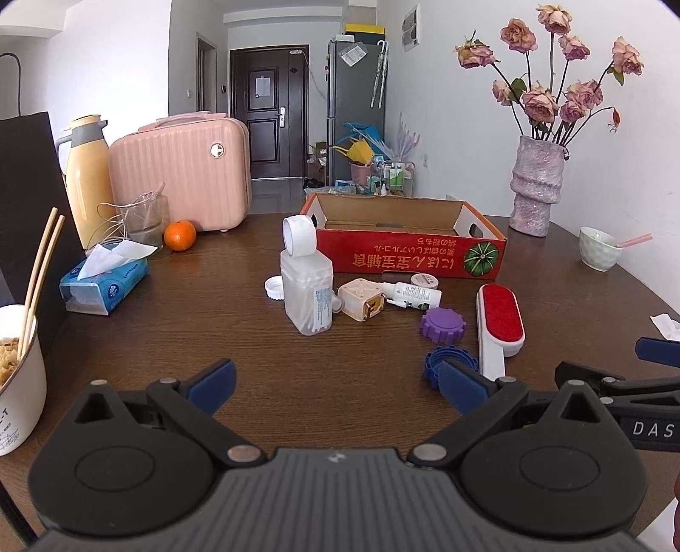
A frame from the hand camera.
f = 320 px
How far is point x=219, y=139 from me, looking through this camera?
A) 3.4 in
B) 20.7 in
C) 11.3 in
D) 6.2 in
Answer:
B) 20.7 in
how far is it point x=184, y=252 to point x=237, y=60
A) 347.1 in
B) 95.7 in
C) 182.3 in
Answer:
C) 182.3 in
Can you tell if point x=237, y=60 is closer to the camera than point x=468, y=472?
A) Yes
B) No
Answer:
B) No
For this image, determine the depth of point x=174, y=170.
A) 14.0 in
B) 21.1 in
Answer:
B) 21.1 in
